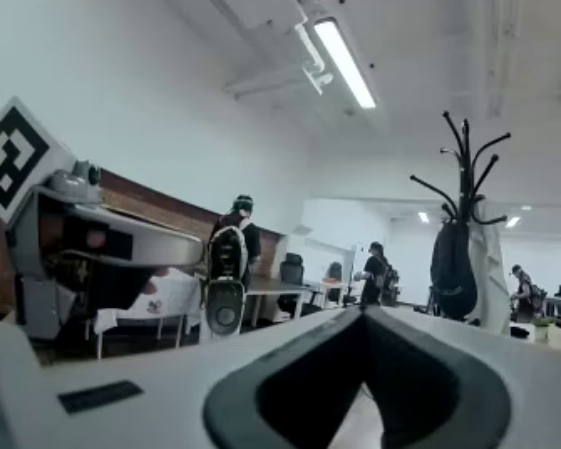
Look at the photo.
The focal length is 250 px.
**Question:** How much extra depth does point 241,149 have over point 133,134 in feet? Reply in plain English.
**Answer:** The difference in camera distance, point 241,149 minus point 133,134, is 3.2 feet.

**Question:** Depth estimate for the stand located at 464,213, please. Use feet. Reply in plain English.
**Answer:** The stand located at 464,213 has a depth from the camera of 2.3 feet.

**Question:** At what distance from the camera does point 516,108 appear in feet? Reply in plain English.
**Answer:** Point 516,108 sits 7.4 feet from the camera.

**Question:** Compute the norm of the vector from point 190,134 to point 516,108. Use feet. Reply in plain English.
**Answer:** distance from point 190,134 to point 516,108 is roughly 14.3 feet

**Question:** Give me the depth of point 417,275. Use feet. Reply in plain English.
**Answer:** Relative to the camera, point 417,275 sits at a depth of 18.0 feet.

**Question:** Which one is less deep in the scene, point 404,22 or point 190,134? Reply in plain English.
**Answer:** Looking at point 404,22 and point 190,134, the camera sits closer to point 404,22.

**Question:** For this image, determine the depth of point 243,255. Use feet. Reply in plain English.
**Answer:** The distance from the camera to point 243,255 is 7.6 feet.

**Question:** I'm wondering how far the stand located at 464,213 is from point 417,275. Use feet. Reply in plain English.
**Answer:** Measured in 3D, the distance from point 417,275 to the stand located at 464,213 is 18.5 feet.

